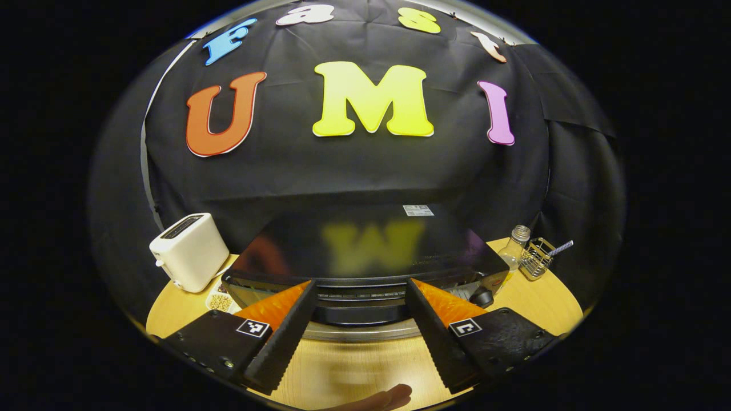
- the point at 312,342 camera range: 0.195 meters.
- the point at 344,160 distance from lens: 0.429 meters.
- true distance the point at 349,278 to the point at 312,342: 0.183 meters.
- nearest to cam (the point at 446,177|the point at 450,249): The point at 450,249.
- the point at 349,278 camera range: 0.143 meters.
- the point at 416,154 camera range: 0.444 meters.
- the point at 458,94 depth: 0.402 meters.
